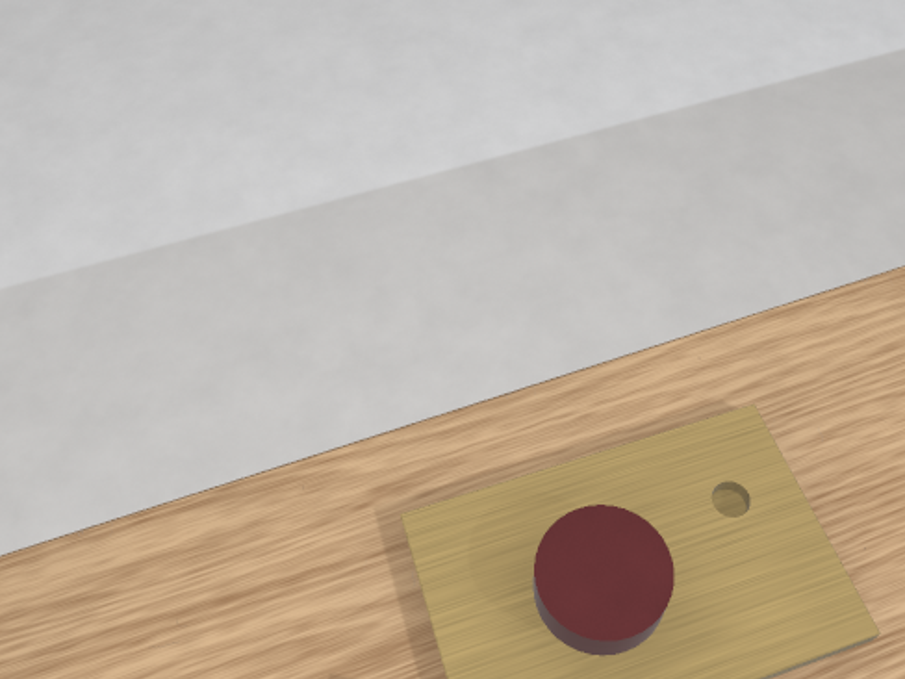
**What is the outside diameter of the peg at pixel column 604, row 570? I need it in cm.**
5

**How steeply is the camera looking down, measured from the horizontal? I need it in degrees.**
56

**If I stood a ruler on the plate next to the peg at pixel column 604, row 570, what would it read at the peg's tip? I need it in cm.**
2

